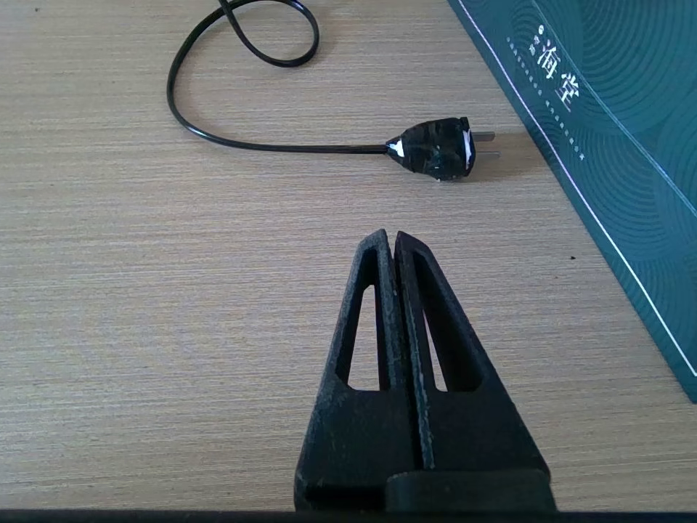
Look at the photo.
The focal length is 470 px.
1. how wide is the black plug, more than 6 centimeters? (Y/N)
N.
2. What distance is there between the black plug at (433,149) and the teal book at (658,88), in centimetres? Just the number.
10.6
